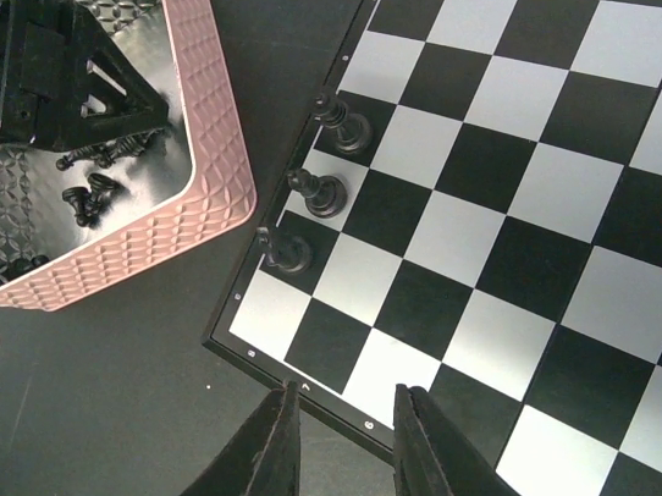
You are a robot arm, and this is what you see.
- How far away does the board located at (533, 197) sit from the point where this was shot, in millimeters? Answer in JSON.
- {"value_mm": 184}
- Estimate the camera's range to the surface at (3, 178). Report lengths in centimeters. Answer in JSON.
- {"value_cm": 31.8}
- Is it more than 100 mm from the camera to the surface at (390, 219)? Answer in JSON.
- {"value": true}
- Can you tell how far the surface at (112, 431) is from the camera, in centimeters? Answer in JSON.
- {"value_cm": 26.4}
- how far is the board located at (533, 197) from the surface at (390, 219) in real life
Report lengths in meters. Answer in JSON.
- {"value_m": 0.058}
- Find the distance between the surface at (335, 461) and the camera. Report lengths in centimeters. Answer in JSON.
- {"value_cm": 20.9}
